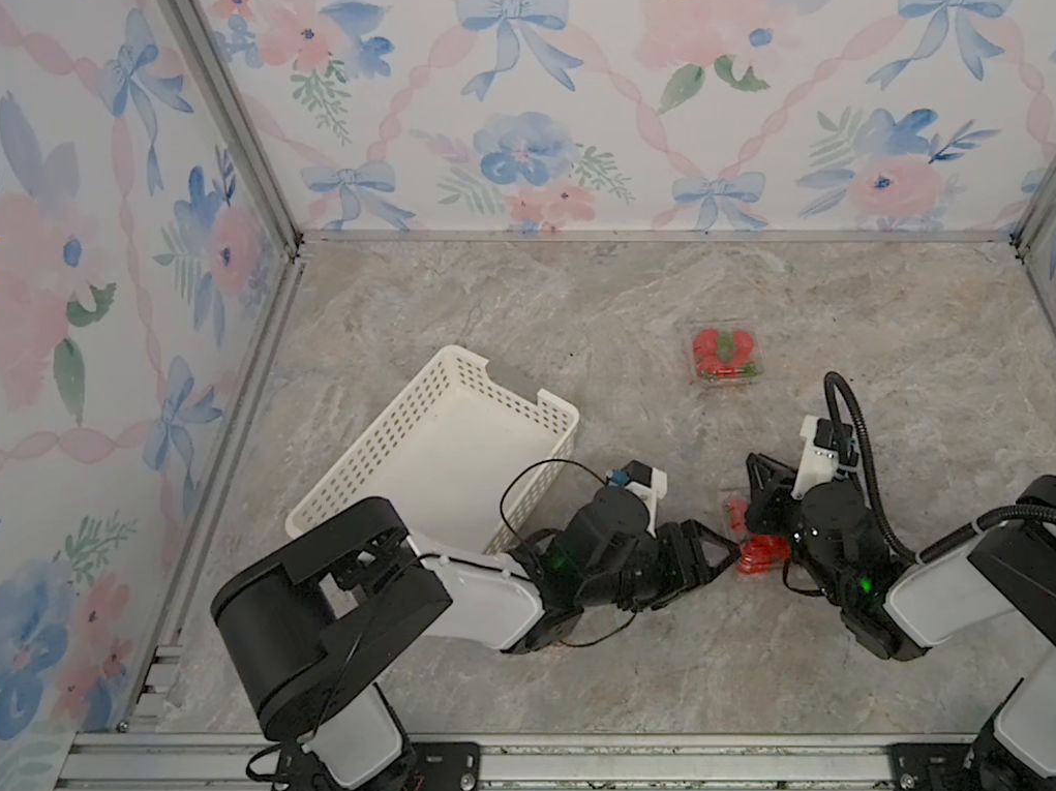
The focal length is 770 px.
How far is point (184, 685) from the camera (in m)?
0.82
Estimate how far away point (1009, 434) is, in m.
1.02
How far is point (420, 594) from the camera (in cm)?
47.9
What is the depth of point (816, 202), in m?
1.23
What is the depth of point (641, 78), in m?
1.05
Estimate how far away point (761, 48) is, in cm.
102.2
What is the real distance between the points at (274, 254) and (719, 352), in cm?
73.8
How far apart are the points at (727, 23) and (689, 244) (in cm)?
35.3
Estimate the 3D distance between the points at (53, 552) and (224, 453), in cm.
29.7
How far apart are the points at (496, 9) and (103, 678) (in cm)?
89.0
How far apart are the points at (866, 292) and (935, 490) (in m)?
0.33
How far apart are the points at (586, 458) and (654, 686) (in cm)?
28.0
